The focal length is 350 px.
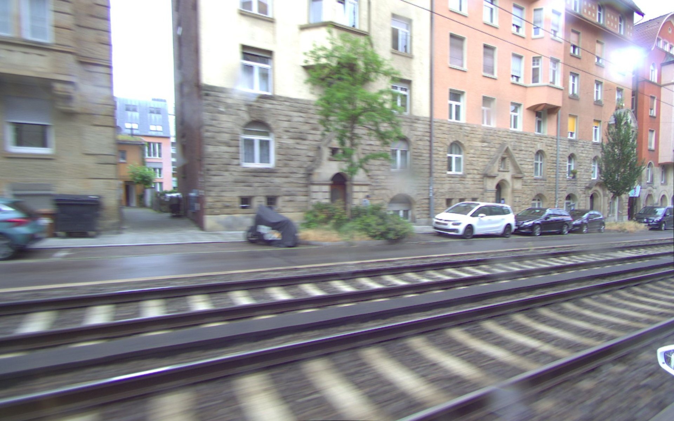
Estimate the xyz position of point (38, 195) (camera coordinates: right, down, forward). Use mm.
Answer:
(-10513, -596, 12084)

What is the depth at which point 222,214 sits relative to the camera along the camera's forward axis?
14995 millimetres

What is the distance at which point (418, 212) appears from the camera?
68.2 ft

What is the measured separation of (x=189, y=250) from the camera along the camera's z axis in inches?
421

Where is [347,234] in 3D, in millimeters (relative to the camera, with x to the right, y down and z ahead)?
(280, 801, 13104)

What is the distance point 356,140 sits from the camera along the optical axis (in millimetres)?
15041

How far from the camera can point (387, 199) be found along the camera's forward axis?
2010 cm

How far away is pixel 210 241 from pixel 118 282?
5729 millimetres

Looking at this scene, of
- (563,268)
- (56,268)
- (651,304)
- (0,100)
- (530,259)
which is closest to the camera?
(651,304)

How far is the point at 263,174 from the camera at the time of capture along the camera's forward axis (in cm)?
1581

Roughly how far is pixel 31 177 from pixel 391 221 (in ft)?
41.7

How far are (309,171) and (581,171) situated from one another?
26.4 metres

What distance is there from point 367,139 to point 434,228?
5900 millimetres

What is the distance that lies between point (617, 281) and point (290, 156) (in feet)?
42.5

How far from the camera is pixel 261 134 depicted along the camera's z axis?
53.1 feet

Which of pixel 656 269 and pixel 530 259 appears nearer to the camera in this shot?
pixel 656 269

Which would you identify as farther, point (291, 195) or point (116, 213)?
point (291, 195)

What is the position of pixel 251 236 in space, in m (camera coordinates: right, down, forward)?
(-3.13, 0.79, 12.20)

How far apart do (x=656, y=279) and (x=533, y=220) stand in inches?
460

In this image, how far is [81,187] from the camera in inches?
489

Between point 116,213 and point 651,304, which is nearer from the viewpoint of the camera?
point 651,304

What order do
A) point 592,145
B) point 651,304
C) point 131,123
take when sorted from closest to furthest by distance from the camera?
1. point 651,304
2. point 592,145
3. point 131,123

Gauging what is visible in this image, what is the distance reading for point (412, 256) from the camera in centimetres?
924
